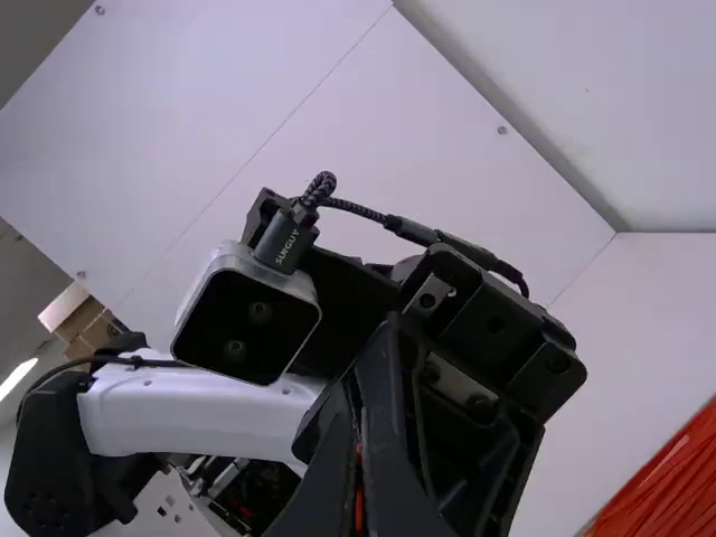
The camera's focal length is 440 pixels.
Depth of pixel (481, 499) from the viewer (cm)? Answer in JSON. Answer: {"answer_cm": 12.1}
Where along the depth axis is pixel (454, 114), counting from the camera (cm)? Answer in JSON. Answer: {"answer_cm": 80.7}
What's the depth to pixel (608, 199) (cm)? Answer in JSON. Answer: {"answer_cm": 82.9}
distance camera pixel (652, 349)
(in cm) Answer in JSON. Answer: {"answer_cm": 55.5}
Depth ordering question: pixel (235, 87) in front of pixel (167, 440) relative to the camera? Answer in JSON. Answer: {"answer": false}
